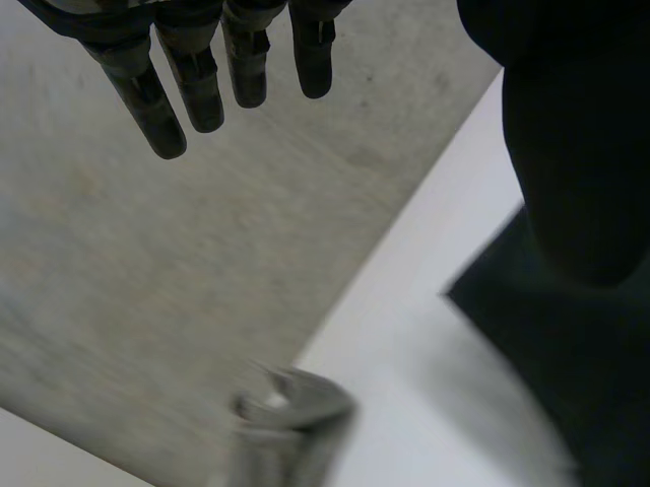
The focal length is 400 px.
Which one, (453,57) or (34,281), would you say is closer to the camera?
(34,281)

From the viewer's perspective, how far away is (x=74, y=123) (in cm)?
54.8

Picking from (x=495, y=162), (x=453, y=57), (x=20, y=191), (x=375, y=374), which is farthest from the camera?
(x=453, y=57)

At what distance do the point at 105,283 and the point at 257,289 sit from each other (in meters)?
0.218

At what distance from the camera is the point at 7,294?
21.58 inches

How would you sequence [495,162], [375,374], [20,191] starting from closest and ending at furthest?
[375,374], [495,162], [20,191]

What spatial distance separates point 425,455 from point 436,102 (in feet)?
1.803

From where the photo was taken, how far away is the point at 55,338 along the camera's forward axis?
0.565 m

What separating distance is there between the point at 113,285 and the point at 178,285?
3.55 inches

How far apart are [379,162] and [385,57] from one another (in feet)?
0.546

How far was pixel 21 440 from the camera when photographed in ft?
1.722

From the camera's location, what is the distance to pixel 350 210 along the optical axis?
0.638 m

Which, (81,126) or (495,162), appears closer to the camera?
(495,162)

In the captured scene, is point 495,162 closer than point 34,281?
Yes

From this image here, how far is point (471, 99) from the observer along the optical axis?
663 millimetres

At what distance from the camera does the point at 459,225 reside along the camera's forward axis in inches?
17.26

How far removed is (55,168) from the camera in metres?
0.548

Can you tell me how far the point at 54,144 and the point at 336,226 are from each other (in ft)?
1.367

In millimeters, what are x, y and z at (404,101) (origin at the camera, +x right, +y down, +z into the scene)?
(127, -234, 641)

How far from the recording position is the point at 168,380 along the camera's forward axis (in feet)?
1.973

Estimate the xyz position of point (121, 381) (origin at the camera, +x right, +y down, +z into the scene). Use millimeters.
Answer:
(-304, 201, 588)

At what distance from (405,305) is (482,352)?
0.149 m

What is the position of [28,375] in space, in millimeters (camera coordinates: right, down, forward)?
(-422, 184, 561)
